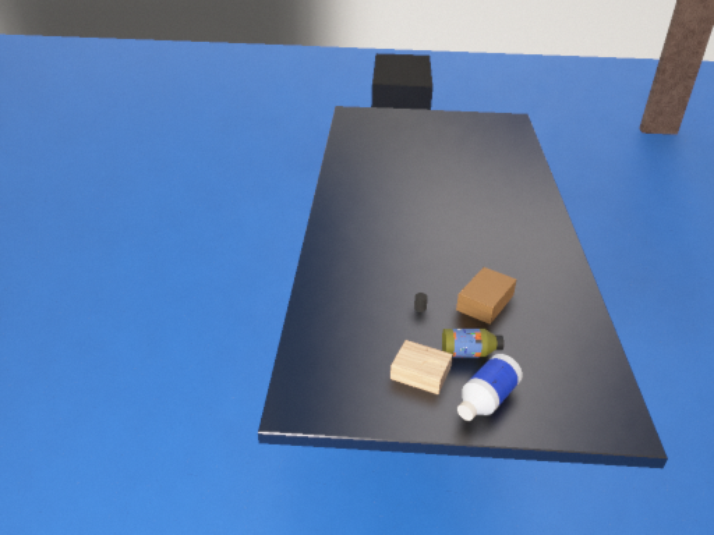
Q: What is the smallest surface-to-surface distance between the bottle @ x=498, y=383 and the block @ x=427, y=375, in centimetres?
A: 4
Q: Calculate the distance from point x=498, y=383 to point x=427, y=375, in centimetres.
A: 12
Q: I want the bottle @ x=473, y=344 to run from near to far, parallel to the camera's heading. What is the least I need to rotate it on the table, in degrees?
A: 88
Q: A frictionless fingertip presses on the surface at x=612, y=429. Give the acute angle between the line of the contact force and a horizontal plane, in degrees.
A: 90
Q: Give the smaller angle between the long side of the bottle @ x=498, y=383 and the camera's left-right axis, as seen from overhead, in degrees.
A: 50
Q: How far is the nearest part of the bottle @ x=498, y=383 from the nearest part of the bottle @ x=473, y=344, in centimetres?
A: 3
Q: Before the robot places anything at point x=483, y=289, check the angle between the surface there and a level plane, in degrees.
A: 0
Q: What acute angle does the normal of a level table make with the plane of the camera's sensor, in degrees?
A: 36
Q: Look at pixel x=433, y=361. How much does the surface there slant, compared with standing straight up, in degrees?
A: 84
